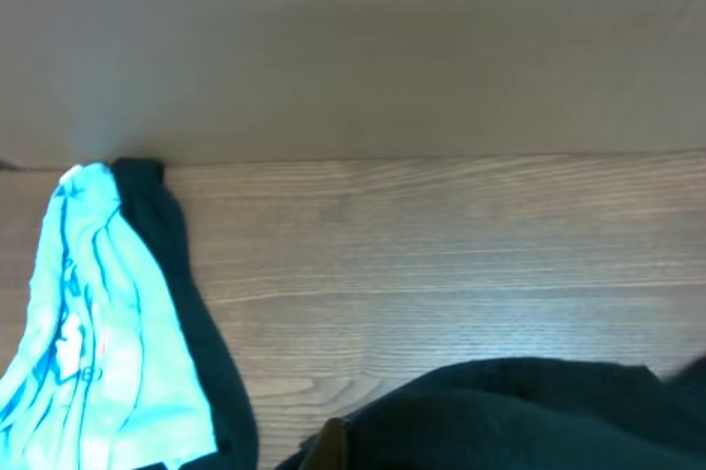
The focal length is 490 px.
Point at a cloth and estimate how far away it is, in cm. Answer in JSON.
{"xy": [92, 412], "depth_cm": 43.9}
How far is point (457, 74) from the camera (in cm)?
42.6
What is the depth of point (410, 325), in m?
0.50
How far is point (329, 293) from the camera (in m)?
0.52
